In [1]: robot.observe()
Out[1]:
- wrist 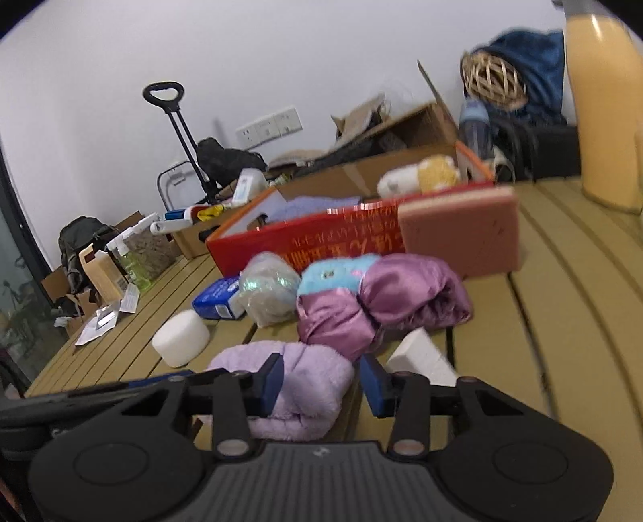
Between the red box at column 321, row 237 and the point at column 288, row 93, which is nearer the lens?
the red box at column 321, row 237
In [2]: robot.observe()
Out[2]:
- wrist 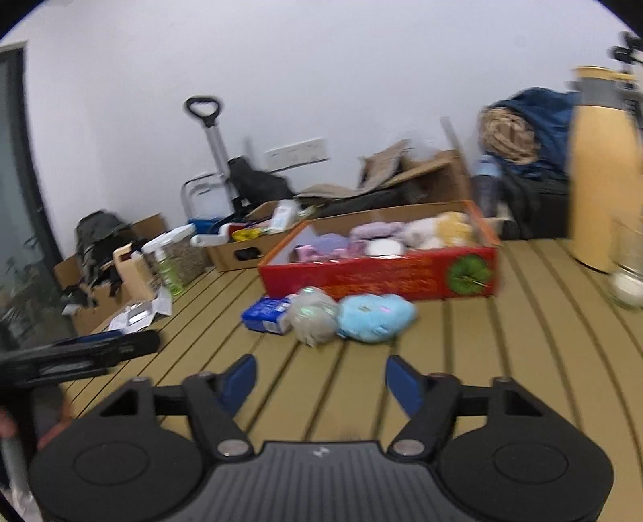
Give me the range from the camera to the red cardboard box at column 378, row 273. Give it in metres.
around 0.371 metres
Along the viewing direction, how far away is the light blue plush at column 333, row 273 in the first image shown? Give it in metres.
around 0.251 metres
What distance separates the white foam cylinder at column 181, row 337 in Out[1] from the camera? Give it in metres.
around 0.265 metres
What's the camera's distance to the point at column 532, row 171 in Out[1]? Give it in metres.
around 0.355 metres
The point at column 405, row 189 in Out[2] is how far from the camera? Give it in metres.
around 0.669 metres
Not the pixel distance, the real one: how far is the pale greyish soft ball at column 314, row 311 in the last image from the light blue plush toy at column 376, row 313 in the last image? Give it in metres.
around 0.069 metres
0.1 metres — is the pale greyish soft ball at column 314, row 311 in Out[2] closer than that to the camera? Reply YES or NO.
NO
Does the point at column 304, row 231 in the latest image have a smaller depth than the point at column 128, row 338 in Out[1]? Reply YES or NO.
NO
